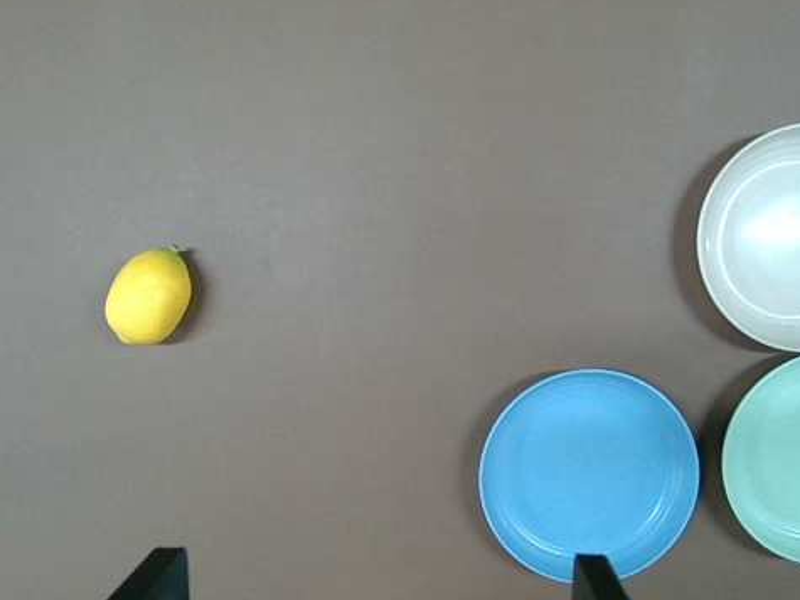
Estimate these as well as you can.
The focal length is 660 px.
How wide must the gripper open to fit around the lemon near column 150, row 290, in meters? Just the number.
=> 0.069
